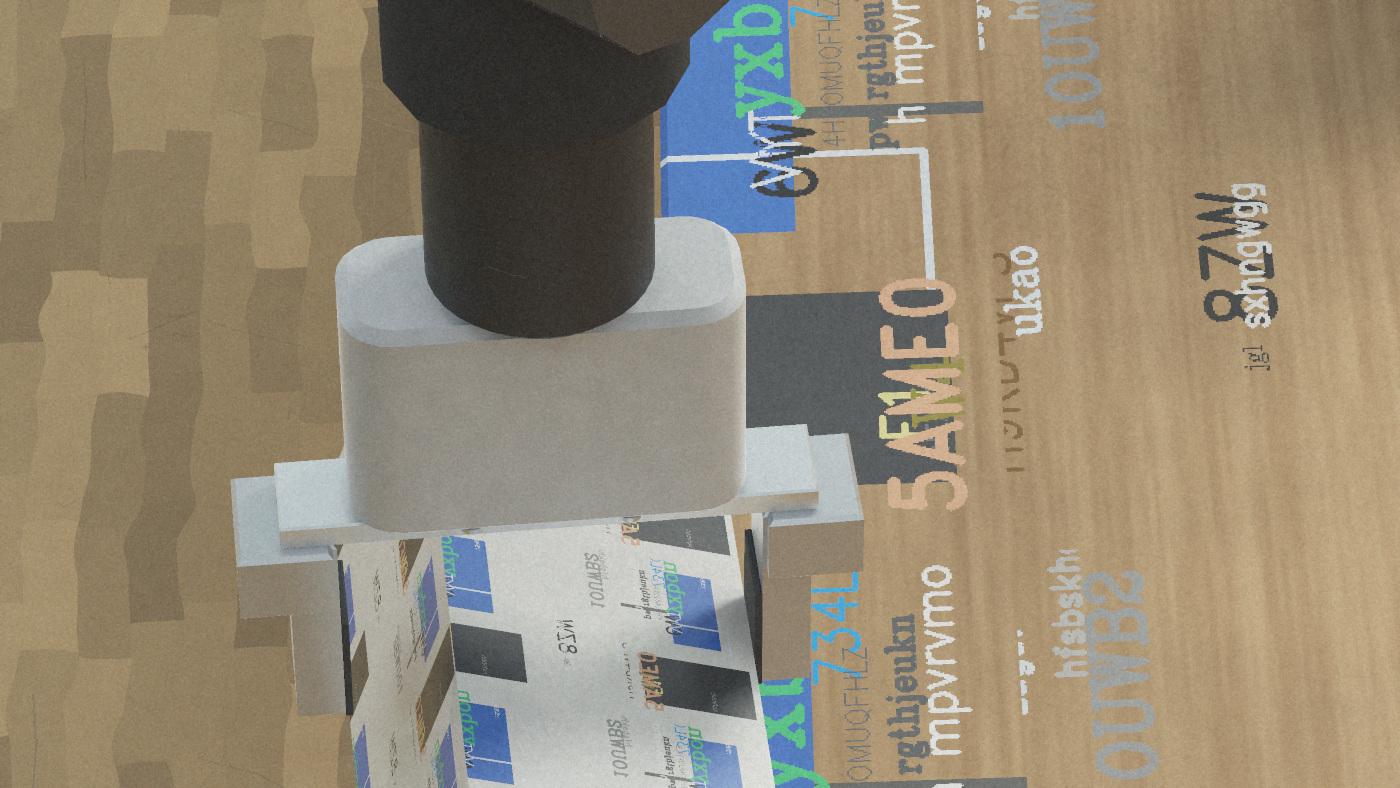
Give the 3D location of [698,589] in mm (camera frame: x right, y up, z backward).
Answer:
(0, -43, -1417)

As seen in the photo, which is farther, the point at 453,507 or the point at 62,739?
the point at 62,739

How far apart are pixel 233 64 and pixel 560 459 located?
1359 mm

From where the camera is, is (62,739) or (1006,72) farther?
(62,739)

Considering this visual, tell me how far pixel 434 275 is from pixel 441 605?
9.8cm

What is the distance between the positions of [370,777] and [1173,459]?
0.284 metres

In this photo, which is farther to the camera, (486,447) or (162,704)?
(162,704)

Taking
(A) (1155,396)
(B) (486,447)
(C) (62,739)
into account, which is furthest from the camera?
(C) (62,739)

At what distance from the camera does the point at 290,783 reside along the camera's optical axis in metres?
2.409

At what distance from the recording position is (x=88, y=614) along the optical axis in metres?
2.473

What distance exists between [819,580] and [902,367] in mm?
77

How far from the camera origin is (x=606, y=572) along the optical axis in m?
1.412

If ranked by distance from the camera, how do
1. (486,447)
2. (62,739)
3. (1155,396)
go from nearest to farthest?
(486,447) → (1155,396) → (62,739)

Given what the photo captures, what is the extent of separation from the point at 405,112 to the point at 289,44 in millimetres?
67

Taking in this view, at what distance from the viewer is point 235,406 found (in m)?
2.549

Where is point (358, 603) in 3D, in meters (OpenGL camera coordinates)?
(-0.078, -0.048, -1.463)

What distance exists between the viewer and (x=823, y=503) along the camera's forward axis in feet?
4.521

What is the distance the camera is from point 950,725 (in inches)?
61.46

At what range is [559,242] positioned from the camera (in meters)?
1.301

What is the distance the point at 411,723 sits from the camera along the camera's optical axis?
139.9 cm

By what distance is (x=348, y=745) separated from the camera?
7.945ft

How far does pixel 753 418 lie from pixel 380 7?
0.376m

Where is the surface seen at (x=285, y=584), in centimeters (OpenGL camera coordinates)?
(-8.9, -4.1, -137.0)
